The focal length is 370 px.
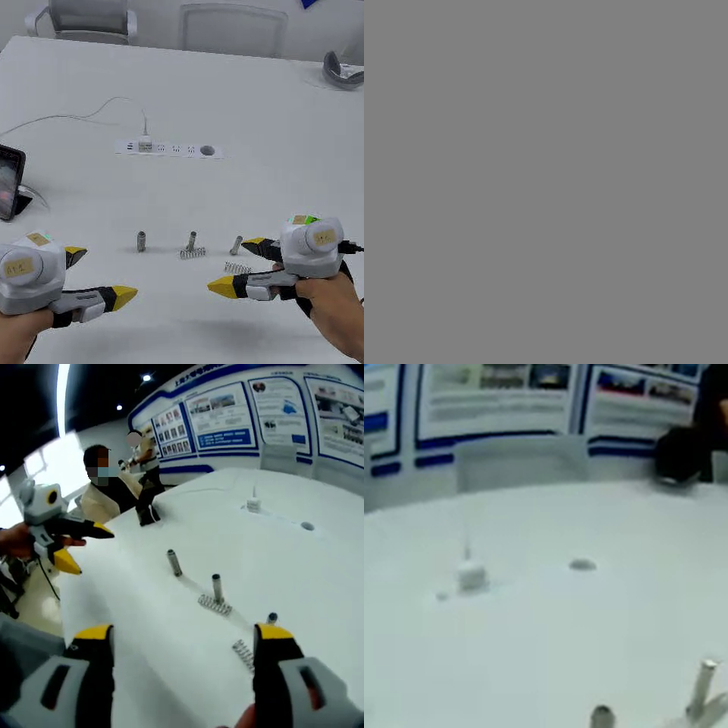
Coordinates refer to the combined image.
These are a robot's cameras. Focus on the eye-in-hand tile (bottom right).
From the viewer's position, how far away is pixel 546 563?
56.1 cm

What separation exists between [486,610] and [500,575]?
0.308 ft

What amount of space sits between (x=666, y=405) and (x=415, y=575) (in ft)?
8.009

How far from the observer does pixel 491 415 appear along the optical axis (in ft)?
6.779

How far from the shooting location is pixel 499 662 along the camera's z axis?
34.3cm

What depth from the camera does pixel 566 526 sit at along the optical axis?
730 millimetres

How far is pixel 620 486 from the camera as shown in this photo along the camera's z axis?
114.0cm

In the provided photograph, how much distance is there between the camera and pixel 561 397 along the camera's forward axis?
2.185 meters

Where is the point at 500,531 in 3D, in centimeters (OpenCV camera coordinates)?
(-8.6, -2.8, 70.2)

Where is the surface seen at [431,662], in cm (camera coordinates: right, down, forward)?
(-11.9, 10.6, 34.6)

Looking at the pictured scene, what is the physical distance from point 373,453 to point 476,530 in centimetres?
150.0

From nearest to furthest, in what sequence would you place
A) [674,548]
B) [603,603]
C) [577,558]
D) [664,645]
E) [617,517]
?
[664,645] → [603,603] → [577,558] → [674,548] → [617,517]

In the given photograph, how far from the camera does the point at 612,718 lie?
204 millimetres

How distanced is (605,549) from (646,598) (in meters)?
0.174

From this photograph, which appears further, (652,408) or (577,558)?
(652,408)

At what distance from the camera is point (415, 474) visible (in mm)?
2005

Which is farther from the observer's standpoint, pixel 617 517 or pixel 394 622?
pixel 617 517
